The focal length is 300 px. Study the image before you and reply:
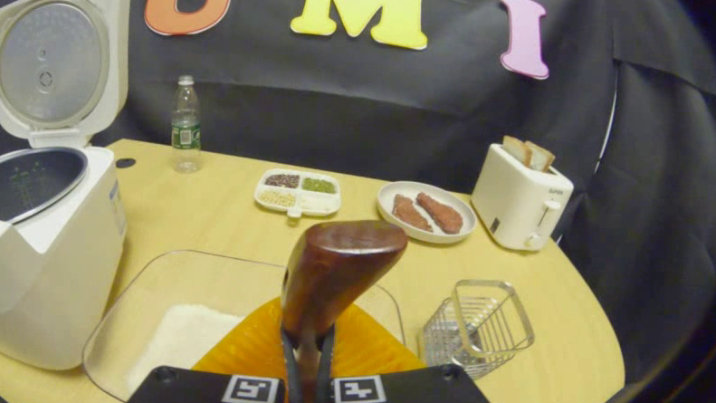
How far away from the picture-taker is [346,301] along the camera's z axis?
91 mm

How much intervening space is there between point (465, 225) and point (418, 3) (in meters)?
0.66

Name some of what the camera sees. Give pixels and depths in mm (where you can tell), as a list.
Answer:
- clear plastic water bottle [186, 124]
- white divided dish [298, 193]: 549 mm
- bench [565, 341]
- white toaster [521, 197]: 459 mm
- round white plate [426, 212]: 576 mm

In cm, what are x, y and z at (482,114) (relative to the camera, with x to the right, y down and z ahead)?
(36.6, -26.9, 74.4)

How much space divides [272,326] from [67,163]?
1.037 ft

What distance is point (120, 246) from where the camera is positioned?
26.9 centimetres

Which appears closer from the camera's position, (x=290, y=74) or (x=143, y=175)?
(x=143, y=175)

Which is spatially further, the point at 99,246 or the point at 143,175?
the point at 143,175

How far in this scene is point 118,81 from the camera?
213 millimetres

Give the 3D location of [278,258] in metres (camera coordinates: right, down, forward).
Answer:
(-0.108, 0.092, 0.386)

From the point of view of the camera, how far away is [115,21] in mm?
161

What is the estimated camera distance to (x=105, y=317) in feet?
0.67

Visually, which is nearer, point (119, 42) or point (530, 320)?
point (119, 42)

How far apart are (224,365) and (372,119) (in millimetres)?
731

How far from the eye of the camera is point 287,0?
1.879 feet

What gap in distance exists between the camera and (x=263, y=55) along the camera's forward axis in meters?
0.64

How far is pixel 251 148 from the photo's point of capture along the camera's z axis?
745 millimetres

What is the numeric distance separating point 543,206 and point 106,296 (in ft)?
2.13
